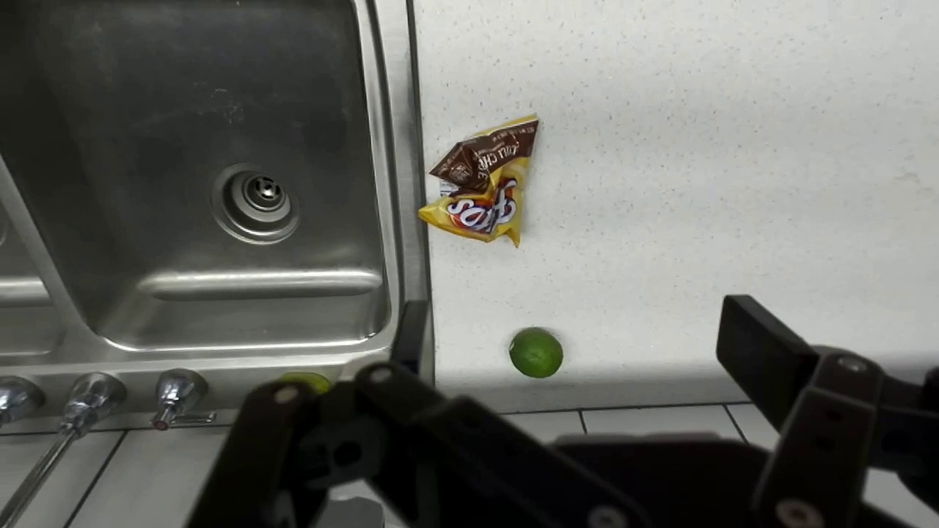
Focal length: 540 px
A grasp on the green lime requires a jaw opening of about 0.067 metres.
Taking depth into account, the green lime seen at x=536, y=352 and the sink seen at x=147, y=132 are 0.535 metres apart.
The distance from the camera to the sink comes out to 0.639 metres.
